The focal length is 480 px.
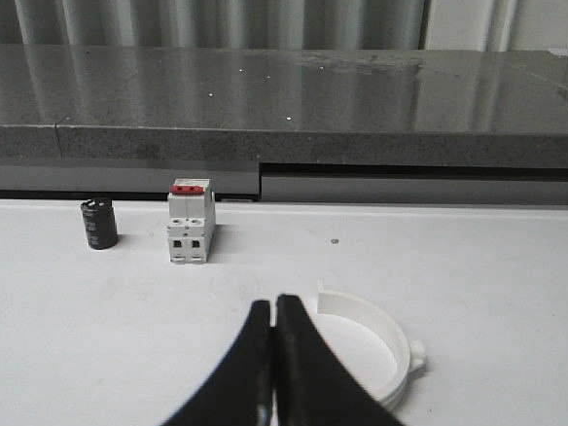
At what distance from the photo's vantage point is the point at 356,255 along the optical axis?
491mm

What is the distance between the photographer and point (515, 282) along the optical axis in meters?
0.454

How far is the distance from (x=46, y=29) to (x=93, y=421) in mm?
1000

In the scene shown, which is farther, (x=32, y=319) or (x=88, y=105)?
(x=88, y=105)

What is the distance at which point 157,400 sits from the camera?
0.327 meters

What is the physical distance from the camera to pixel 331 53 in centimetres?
101.8

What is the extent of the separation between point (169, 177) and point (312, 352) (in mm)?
517

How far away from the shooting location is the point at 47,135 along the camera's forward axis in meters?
0.541

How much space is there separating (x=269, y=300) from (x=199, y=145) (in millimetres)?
213

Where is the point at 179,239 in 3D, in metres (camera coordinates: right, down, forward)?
(-0.100, 0.026, 0.458)

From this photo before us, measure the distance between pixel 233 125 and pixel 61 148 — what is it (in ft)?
0.655

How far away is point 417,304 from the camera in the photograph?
42.2 cm

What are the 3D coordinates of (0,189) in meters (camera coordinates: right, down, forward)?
(-0.353, -0.030, 0.594)

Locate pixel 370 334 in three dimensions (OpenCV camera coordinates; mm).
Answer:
(69, 97, 387)

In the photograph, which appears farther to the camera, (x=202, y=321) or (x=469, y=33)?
(x=469, y=33)

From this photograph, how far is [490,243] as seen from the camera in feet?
1.691

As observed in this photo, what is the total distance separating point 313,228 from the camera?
53.8 centimetres

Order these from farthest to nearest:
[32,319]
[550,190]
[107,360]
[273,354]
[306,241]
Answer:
[550,190] → [306,241] → [32,319] → [107,360] → [273,354]

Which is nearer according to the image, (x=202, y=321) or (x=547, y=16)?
(x=202, y=321)

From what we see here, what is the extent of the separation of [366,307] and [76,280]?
0.266 meters

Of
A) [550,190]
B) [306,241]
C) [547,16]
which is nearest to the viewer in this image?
[306,241]

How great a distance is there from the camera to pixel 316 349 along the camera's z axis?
8.8cm

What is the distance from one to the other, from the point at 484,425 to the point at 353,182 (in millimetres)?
327
